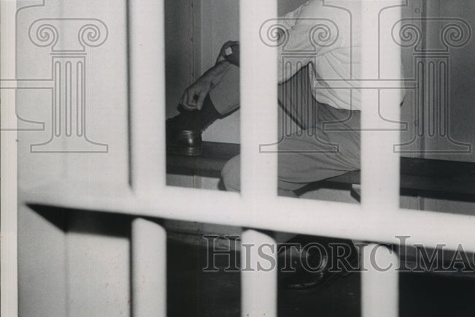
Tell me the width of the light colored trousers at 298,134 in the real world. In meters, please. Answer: 0.379 m
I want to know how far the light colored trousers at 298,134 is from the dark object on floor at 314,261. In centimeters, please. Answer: 38.2 cm
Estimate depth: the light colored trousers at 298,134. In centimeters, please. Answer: 325.5 cm
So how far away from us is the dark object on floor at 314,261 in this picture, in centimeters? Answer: 326.3 cm
